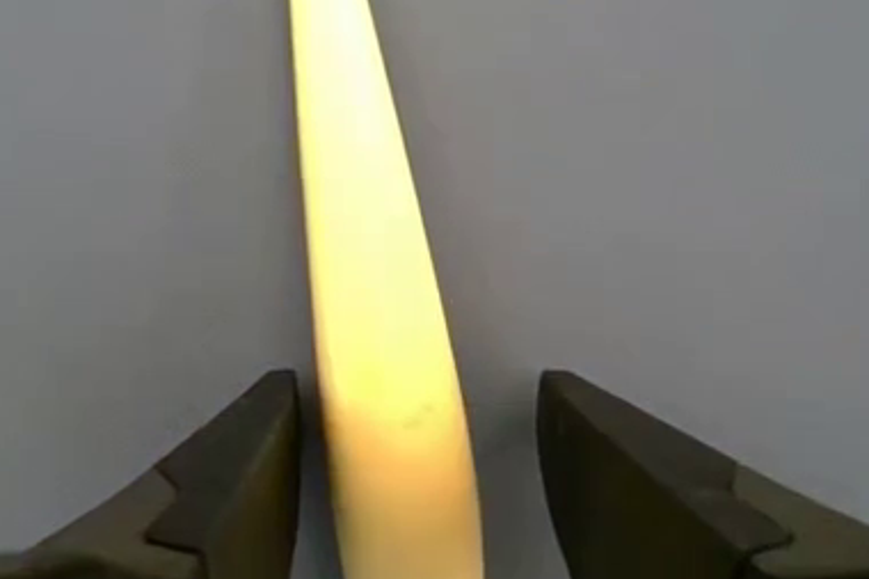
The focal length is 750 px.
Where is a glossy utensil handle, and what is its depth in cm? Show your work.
Position in the image: (405, 500)
Endpoints: (311, 297), (436, 282)
Span in pixels = sqrt((436 - 311)^2 + (297 - 282)^2) = 126 px
Physical span: about 1.7 cm
Distance = focal length * physical span / span in pixels = 750 * 1.7 / 126 = 10.1 cm
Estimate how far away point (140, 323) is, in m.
0.113
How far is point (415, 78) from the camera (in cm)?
11.9
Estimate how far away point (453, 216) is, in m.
0.116
